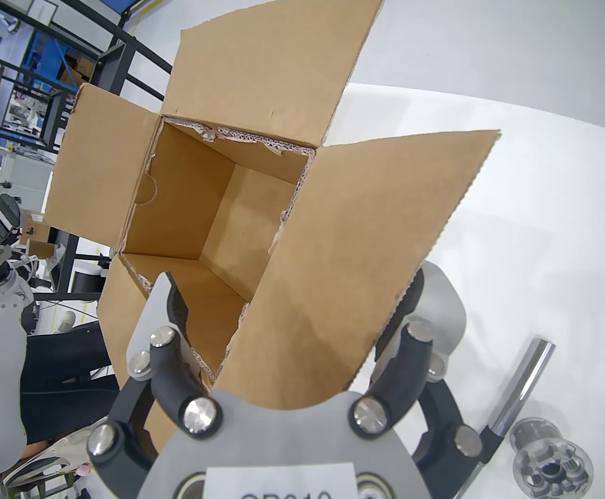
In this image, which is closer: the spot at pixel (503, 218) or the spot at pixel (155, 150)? Out of the spot at pixel (503, 218) and the spot at pixel (155, 150), closest to the camera is the spot at pixel (503, 218).
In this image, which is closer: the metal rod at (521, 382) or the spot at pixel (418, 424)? Out of the metal rod at (521, 382) and the spot at pixel (418, 424), closest to the camera is the metal rod at (521, 382).
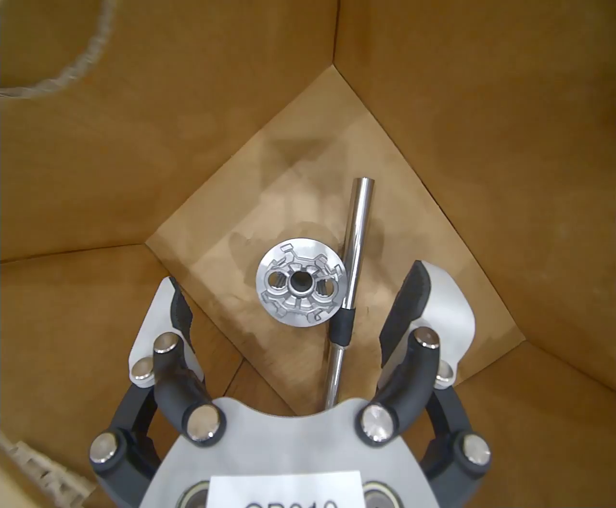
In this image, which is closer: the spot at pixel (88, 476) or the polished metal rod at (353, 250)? Out of the spot at pixel (88, 476) and the polished metal rod at (353, 250), closest to the camera is the spot at pixel (88, 476).
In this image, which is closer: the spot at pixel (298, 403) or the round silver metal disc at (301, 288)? Out of the spot at pixel (298, 403) and the round silver metal disc at (301, 288), closest to the camera is the round silver metal disc at (301, 288).
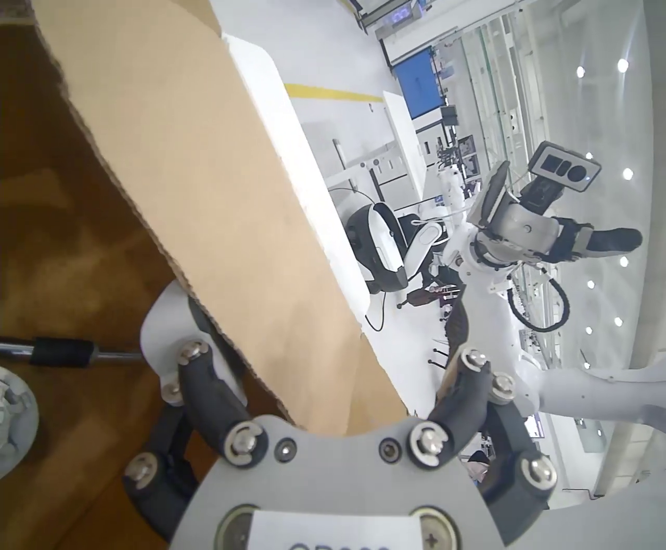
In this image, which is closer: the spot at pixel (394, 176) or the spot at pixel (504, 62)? Out of the spot at pixel (394, 176) and the spot at pixel (504, 62), closest to the camera is the spot at pixel (394, 176).
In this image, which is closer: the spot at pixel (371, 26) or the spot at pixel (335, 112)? Out of the spot at pixel (371, 26) and the spot at pixel (335, 112), closest to the camera is the spot at pixel (335, 112).
